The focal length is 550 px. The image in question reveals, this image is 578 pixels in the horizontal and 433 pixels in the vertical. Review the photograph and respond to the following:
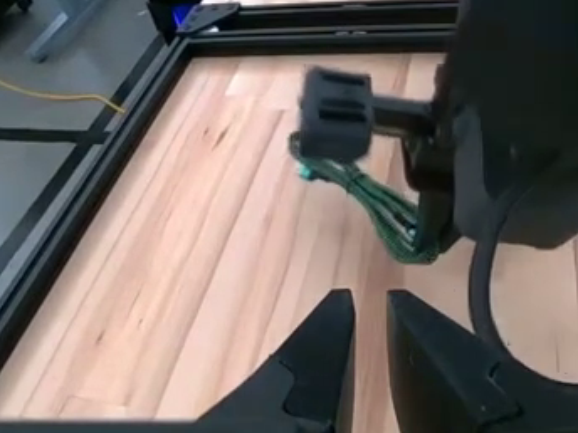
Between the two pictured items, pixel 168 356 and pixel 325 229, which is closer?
pixel 168 356

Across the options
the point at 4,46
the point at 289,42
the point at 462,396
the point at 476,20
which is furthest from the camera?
the point at 4,46

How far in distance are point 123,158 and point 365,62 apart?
0.848 feet

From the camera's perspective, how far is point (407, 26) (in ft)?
1.890

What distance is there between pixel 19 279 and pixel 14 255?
155.1 cm

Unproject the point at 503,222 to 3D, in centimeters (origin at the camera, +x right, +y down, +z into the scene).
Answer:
(7.7, 0.2, 19.0)

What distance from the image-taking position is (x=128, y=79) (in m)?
2.423

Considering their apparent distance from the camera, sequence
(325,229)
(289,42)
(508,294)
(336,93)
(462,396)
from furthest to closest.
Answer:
1. (289,42)
2. (325,229)
3. (508,294)
4. (336,93)
5. (462,396)

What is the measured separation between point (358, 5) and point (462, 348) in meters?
0.583

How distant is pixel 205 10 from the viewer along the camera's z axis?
658 mm

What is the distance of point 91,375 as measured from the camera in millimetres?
381

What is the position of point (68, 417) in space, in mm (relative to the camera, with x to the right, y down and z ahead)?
(-144, 132, 363)

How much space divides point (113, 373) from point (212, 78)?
1.110ft

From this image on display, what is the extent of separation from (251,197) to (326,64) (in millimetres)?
190

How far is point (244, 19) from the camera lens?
0.641 meters

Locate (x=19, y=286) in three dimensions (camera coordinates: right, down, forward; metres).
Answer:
(-0.207, 0.054, 0.432)

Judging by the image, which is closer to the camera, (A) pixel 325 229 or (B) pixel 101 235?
(A) pixel 325 229

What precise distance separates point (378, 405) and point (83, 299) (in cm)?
24.1

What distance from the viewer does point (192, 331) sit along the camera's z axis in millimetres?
387

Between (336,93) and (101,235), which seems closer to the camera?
(336,93)

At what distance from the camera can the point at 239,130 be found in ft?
1.725

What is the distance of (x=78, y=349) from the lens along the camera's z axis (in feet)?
1.303

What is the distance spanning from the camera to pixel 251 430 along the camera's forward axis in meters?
0.037
